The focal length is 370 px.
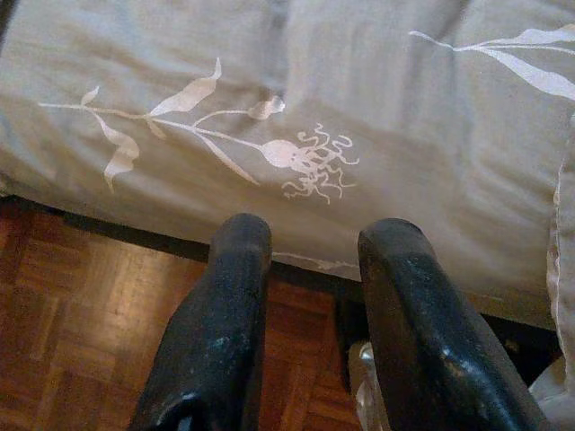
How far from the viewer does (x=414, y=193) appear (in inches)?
9.75

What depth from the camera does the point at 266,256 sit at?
0.09 meters

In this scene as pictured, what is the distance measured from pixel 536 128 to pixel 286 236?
18.7 centimetres

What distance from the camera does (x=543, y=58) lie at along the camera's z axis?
0.25 metres

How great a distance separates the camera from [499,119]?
0.809 ft

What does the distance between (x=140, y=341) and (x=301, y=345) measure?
32.3 cm

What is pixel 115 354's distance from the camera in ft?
2.41

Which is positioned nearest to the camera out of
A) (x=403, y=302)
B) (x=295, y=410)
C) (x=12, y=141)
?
(x=403, y=302)

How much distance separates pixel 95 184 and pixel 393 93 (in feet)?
0.76

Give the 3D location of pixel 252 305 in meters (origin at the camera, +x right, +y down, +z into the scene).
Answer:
(-0.007, 0.016, 0.064)

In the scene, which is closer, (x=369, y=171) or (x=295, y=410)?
(x=369, y=171)

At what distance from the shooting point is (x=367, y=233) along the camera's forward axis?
98 millimetres

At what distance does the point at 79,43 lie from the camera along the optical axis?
0.28m

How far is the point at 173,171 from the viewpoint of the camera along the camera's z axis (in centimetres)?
26.7

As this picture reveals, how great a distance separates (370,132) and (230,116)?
0.325ft

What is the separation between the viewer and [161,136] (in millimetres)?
263

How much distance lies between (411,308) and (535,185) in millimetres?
221

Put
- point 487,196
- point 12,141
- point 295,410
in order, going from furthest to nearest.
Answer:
point 295,410 → point 12,141 → point 487,196

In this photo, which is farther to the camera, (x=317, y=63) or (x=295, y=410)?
(x=295, y=410)

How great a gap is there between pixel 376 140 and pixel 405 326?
0.20 meters

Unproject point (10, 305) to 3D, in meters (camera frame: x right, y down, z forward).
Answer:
(-0.584, 0.190, 0.758)

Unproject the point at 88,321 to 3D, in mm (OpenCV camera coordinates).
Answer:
(-411, 216, 741)

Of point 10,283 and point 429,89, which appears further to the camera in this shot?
point 10,283
